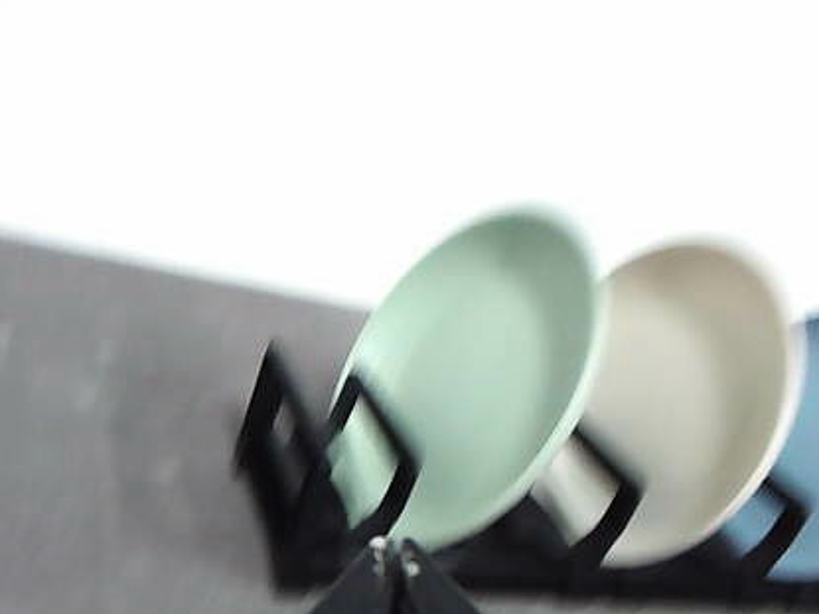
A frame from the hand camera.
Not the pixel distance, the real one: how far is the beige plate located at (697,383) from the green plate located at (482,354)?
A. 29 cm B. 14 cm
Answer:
B
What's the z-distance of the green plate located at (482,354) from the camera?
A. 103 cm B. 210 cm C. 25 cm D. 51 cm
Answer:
D
